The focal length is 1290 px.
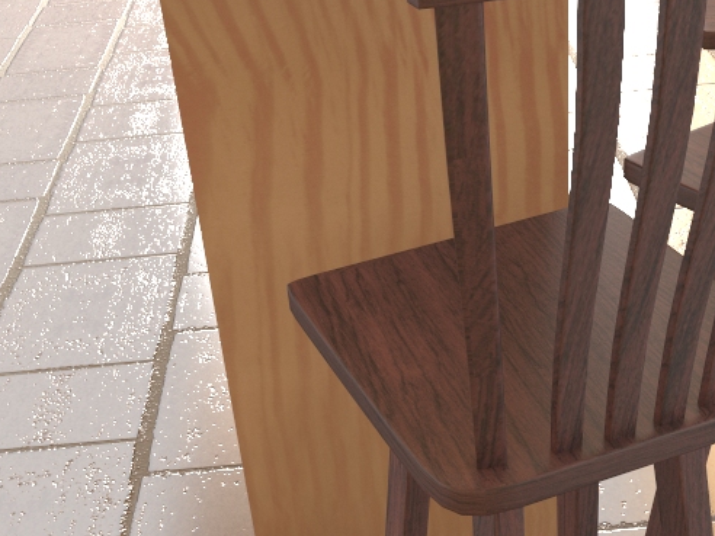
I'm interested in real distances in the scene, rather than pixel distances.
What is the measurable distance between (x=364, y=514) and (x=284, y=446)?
19 cm

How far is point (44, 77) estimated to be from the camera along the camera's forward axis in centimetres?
465

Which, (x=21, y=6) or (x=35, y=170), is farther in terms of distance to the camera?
(x=21, y=6)

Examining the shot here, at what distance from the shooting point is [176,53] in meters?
1.76

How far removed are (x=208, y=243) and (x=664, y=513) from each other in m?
0.85

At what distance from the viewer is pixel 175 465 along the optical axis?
100 inches

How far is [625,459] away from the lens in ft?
3.54

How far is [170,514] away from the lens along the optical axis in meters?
2.41

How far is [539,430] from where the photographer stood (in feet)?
3.63

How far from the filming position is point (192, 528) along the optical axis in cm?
237

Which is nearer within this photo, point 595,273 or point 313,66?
point 595,273

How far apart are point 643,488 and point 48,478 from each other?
1.16 m

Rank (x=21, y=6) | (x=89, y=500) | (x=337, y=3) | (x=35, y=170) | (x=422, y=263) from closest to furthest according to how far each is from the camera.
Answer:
1. (x=422, y=263)
2. (x=337, y=3)
3. (x=89, y=500)
4. (x=35, y=170)
5. (x=21, y=6)

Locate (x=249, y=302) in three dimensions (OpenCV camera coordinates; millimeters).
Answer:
(-163, 53, 1948)

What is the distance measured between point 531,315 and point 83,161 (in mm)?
2879

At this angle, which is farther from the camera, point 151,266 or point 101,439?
point 151,266

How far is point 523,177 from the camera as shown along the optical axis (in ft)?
6.09

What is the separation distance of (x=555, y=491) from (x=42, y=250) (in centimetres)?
259

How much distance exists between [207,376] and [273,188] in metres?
1.05

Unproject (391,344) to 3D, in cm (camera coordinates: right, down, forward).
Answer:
(3, 8, 125)

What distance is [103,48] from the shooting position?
16.0 feet

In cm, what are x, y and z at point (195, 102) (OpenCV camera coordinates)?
(-22, -23, 180)

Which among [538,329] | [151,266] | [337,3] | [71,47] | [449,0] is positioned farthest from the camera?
[71,47]
